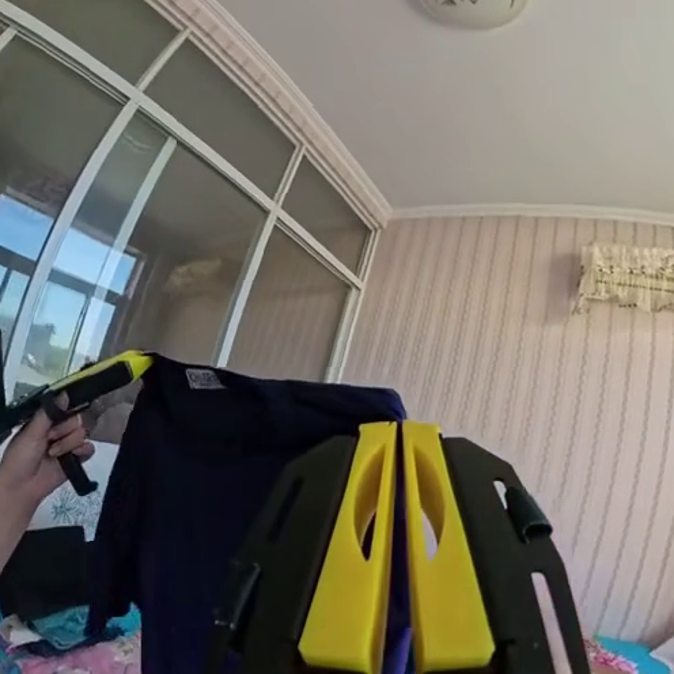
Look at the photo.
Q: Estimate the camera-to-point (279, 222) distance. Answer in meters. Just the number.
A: 2.10
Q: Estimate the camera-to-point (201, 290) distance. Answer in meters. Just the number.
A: 1.84
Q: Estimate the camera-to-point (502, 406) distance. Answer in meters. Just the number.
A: 1.99
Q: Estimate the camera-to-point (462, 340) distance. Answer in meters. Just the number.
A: 2.25
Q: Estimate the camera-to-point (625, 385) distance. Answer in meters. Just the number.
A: 1.65
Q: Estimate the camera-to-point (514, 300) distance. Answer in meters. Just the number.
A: 2.16
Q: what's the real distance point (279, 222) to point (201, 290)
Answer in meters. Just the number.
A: 0.58
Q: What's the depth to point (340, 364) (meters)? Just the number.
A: 2.66
